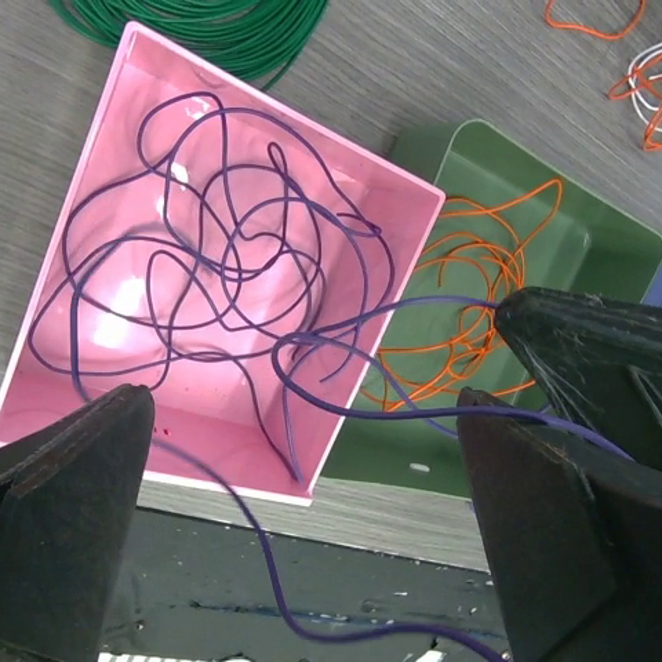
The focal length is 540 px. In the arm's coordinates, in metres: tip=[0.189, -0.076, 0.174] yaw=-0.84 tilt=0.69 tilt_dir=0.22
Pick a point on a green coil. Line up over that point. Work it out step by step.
Green coil: at (251, 37)
Where the gripper would land: (193, 290)
Gap right in the image ≈ 0.032 m
Gap up in the image ≈ 0.123 m
Image right, in the arm's axes = (cos(yaw), sin(yaw)) = (cos(-0.84), sin(-0.84)) = (0.667, -0.745)
Image up, in the arm's axes = (-sin(yaw), cos(yaw)) = (0.745, 0.667)
Move = gap right × image right + gap up × image up = 0.032 × (0.667, -0.745) + 0.123 × (0.745, 0.667) = (0.113, 0.058) m
Goal = tip + move = (0.189, -0.076) + (0.113, 0.058) = (0.302, -0.018) m
Distance to move = √(0.113² + 0.058²) = 0.127 m
Lined up before the move (within 0.02 m)? 0.127 ≥ 0.02, so no
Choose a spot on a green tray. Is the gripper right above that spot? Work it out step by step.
Green tray: at (595, 248)
Where the gripper would land: (193, 290)
Gap right in the image ≈ 0.283 m
Gap up in the image ≈ 0.011 m
Image right, in the arm's axes = (cos(yaw), sin(yaw)) = (cos(-0.84), sin(-0.84)) = (0.667, -0.745)
Image up, in the arm's axes = (-sin(yaw), cos(yaw)) = (0.745, 0.667)
Move = gap right × image right + gap up × image up = 0.283 × (0.667, -0.745) + 0.011 × (0.745, 0.667) = (0.197, -0.203) m
Goal = tip + move = (0.189, -0.076) + (0.197, -0.203) = (0.386, -0.279) m
Distance to move = √(0.197² + (-0.203)²) = 0.283 m
Lined up (within 0.02 m)? 0.283 ≥ 0.02, so no
